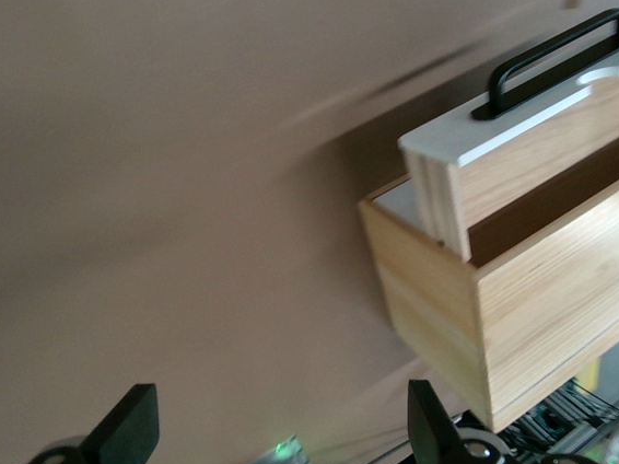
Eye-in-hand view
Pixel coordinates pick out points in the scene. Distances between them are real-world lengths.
For the log: distance between pixel (582, 155) and pixel (132, 410)?

53.1 centimeters

Based on this photo, what's the distance between pixel (343, 104) and pixel (424, 261)?

19.4 centimeters

What is the depth value of pixel (153, 371)?

51.1 centimeters

How far does the camera sit from pixel (343, 104)?

47.1 centimeters

